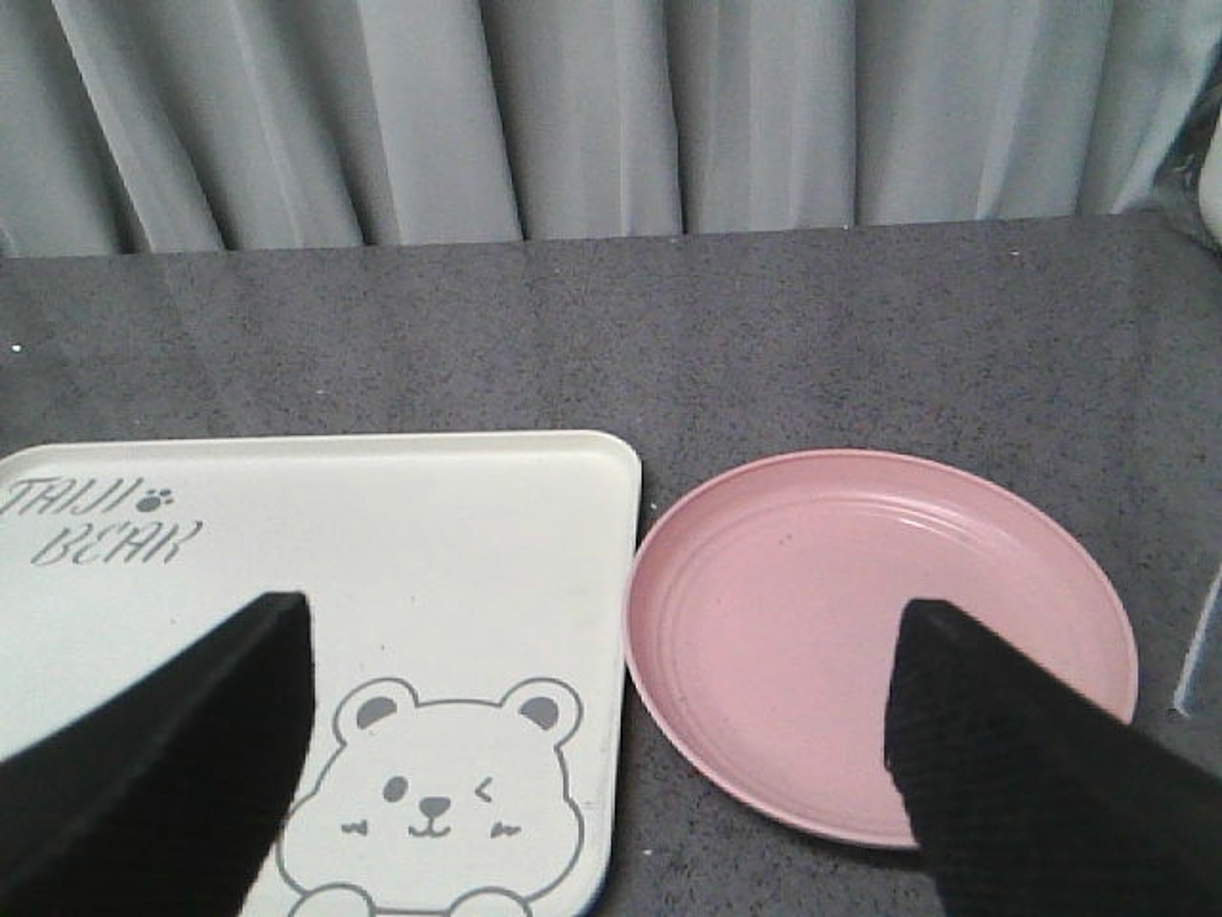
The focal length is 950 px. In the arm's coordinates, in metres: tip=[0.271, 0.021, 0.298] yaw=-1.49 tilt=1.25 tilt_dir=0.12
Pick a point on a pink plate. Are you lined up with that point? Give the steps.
Pink plate: pixel (774, 581)
Spot straight below the gripper: below the image
Error right in the image ≈ 0.051 m
Error up in the image ≈ 0.213 m
Image right, in the arm's axes = (cos(yaw), sin(yaw)) = (cos(-1.49), sin(-1.49)) = (0.081, -0.997)
Image up, in the arm's axes = (-sin(yaw), cos(yaw)) = (0.997, 0.081)
Move = error right × image right + error up × image up = 0.051 × (0.081, -0.997) + 0.213 × (0.997, 0.081) = (0.216, -0.034) m
Goal = tip + move = (0.271, 0.021) + (0.216, -0.034) = (0.487, -0.013) m
Length of the move = √(0.216² + (-0.034)²) = 0.219 m
Lined up (within 0.02 m)? 0.219 ≥ 0.02, so no
